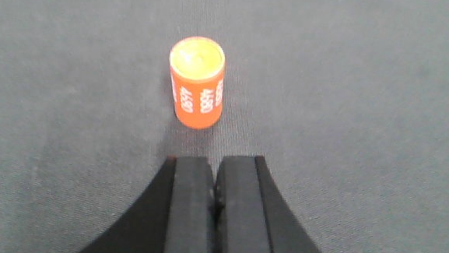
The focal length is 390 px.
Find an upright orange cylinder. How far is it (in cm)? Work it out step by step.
Position in the image: (197, 82)
Opposite edges: (172, 82), (222, 82)
Apparent size = 222 − 172 = 50 px
Actual size ≈ 4.2 cm
Distance from the camera = focal length × actual size ÷ apparent size = 390 × 4.2 ÷ 50 = 32.8 cm
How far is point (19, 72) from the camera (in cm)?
40.5
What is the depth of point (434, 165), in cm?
33.3
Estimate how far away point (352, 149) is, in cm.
34.5
